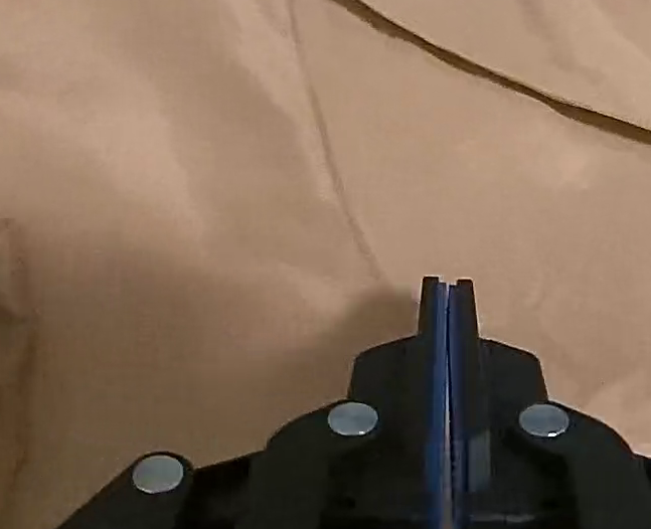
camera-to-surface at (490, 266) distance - 14.7 centimetres
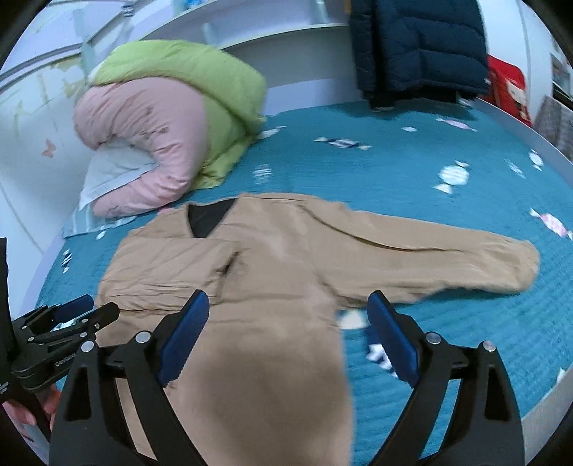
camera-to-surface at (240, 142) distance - 65.0 centimetres
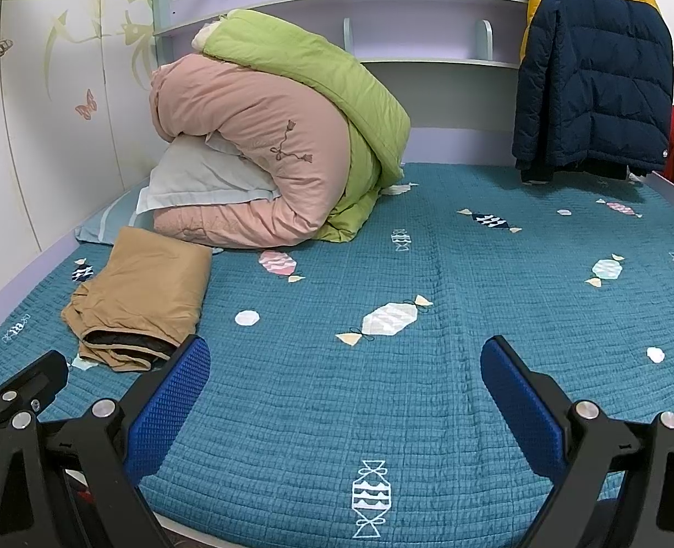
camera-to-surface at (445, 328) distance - 50.7 centimetres
